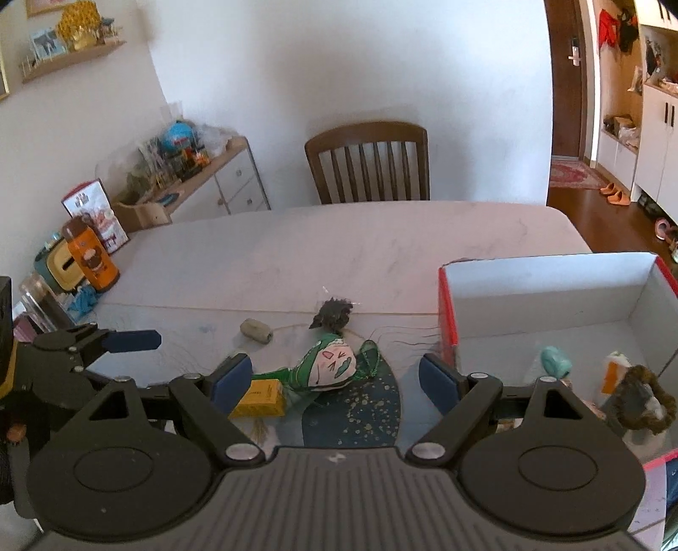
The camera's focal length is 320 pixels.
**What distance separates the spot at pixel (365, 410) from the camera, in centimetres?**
30.5 cm.

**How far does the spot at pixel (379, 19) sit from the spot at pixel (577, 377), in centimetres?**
118.4 cm.

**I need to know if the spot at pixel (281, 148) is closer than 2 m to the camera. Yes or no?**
Yes.

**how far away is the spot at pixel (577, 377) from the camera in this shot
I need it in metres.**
0.260 m.

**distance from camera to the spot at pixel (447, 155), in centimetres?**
114.1 cm.

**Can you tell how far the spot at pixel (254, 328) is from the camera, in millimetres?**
407 mm.

